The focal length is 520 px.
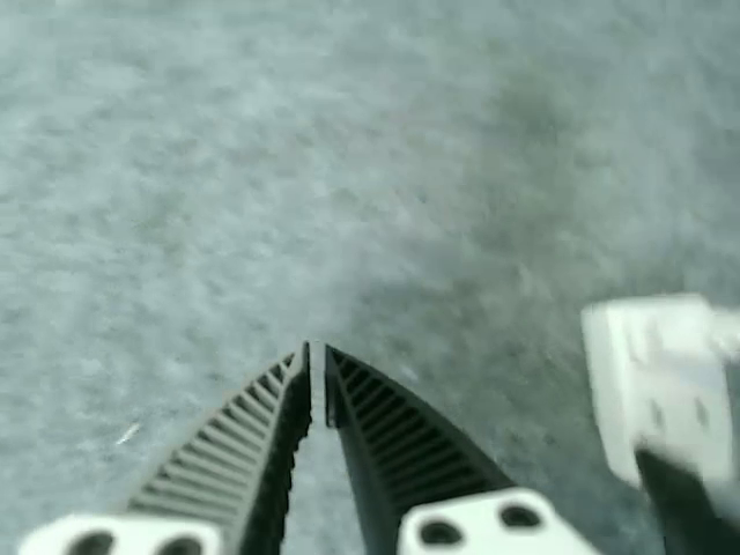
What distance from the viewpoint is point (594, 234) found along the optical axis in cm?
16.9

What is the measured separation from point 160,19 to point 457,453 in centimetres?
17.8

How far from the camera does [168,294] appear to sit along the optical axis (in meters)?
0.170

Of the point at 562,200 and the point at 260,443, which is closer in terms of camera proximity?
the point at 260,443

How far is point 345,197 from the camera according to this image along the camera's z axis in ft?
0.568

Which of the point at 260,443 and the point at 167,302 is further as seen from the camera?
the point at 167,302

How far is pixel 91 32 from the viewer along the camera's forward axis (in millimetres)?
185

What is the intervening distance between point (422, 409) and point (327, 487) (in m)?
0.076

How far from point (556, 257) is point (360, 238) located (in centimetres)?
6.4

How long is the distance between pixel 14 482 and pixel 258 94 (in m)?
0.147

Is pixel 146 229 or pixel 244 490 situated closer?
pixel 244 490

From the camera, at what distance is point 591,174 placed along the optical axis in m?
0.172

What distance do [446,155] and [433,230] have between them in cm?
2.6

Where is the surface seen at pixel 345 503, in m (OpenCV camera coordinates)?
(-0.007, 0.068, 0.158)

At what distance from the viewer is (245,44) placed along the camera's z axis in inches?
7.19

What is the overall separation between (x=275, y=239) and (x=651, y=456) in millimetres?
127

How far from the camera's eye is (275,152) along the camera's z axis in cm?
17.6

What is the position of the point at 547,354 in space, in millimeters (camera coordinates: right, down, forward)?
(56, 24, 164)

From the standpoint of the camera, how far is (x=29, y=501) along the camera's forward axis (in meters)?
0.161

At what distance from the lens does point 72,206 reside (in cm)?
17.5

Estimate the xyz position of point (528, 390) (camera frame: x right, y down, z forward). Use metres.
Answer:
(0.050, 0.035, 0.162)
